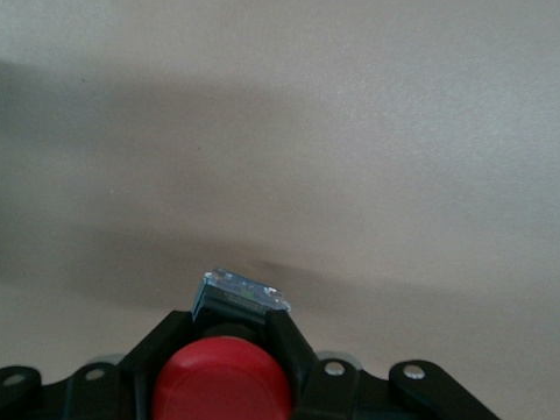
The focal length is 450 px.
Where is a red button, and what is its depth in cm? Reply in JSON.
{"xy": [221, 386], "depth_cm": 11.4}
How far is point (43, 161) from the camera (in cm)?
21.6
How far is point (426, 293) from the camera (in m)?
0.219
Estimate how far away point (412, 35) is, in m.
0.202
